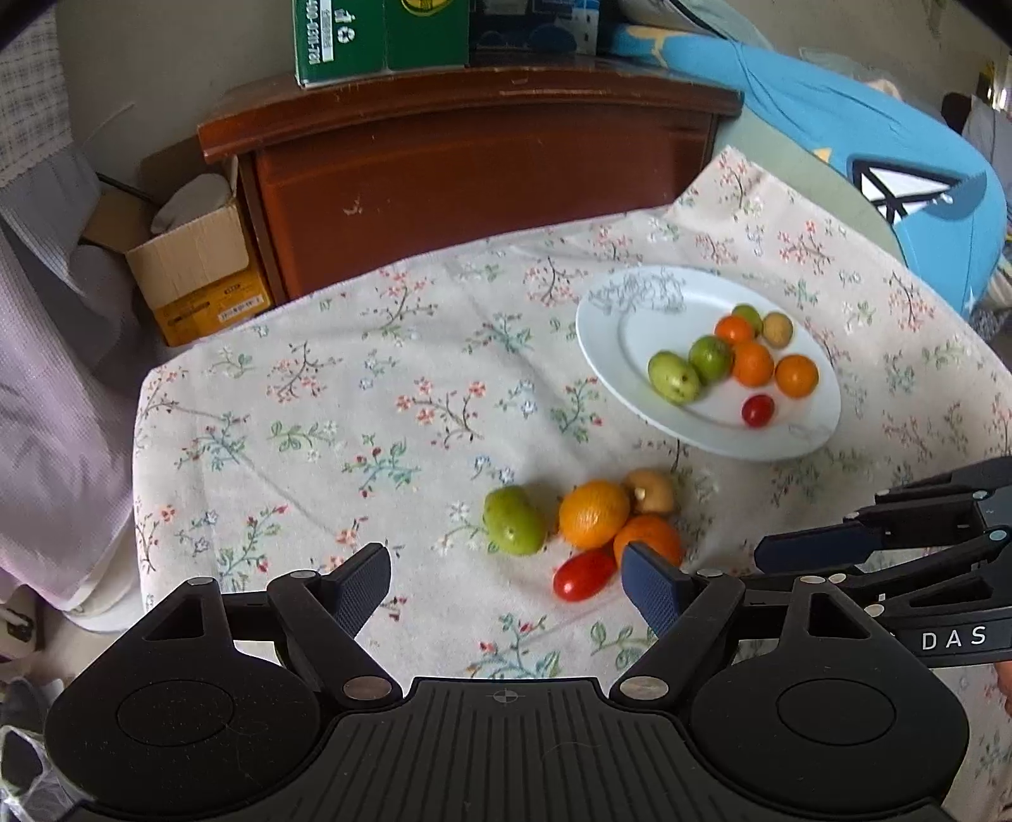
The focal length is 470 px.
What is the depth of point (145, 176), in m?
0.45
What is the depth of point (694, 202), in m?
0.42
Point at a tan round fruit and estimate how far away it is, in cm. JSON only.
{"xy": [651, 492], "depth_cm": 21.8}
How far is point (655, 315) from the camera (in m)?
0.34
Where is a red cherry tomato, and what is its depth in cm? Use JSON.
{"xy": [757, 412], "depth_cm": 26.1}
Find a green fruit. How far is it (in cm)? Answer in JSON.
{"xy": [672, 378], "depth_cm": 26.3}
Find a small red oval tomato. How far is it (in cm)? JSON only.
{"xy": [588, 572], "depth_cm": 19.9}
